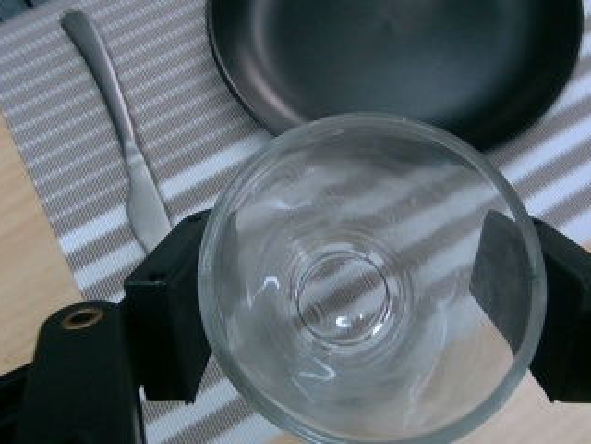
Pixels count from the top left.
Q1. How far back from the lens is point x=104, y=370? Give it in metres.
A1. 0.058

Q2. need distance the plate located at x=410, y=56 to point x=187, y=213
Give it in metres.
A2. 0.159

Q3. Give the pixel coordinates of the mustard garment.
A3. Not visible.

